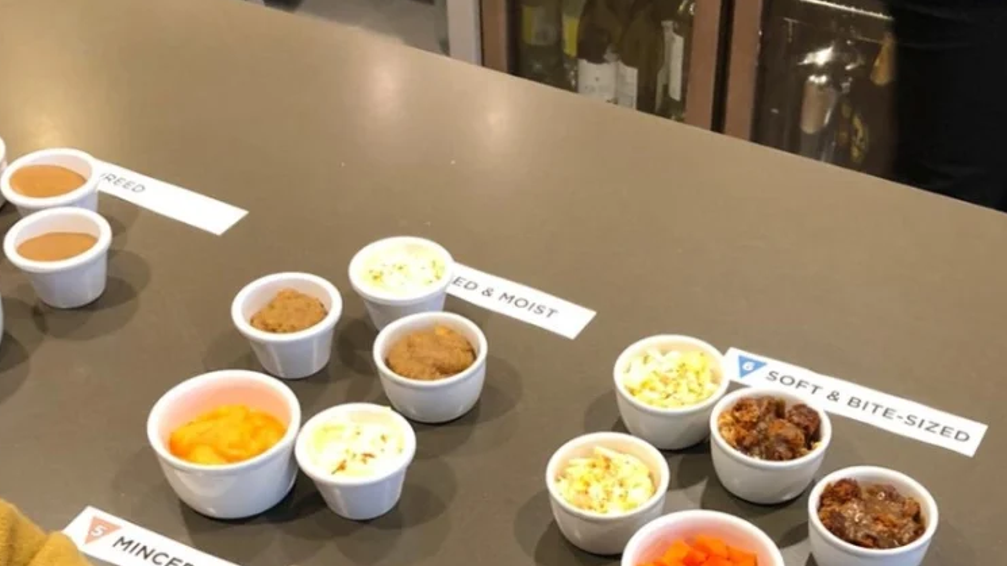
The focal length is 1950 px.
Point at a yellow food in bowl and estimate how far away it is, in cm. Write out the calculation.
Position in the image: (226, 435)
Opposite edges: (168, 443), (285, 427)
Size in pixels = sqrt((285 - 168)^2 + (443 - 427)^2) = 118 px
Actual size: about 7.0 cm
Depth = focal length * actual size / size in pixels = 1950 * 7.0 / 118 = 115.7 cm
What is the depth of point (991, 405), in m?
1.20
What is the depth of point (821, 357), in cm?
123.6
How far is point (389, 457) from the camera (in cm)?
114.7
